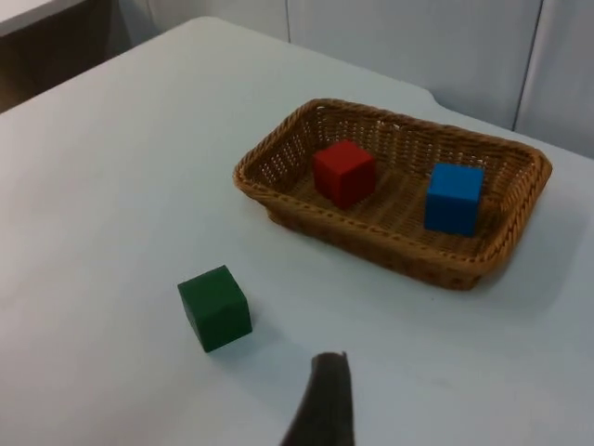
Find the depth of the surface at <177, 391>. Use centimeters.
It's 49.4 centimeters away.
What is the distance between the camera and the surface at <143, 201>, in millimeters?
That's 686 millimeters.
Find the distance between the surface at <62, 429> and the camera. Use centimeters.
The surface at <62, 429> sits about 47.7 centimeters away.
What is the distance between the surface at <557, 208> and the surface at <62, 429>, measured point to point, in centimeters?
About 53.6 centimeters apart.
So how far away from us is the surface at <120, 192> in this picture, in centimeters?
Estimated at 70.1 centimeters.
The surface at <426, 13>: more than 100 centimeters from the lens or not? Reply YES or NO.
NO
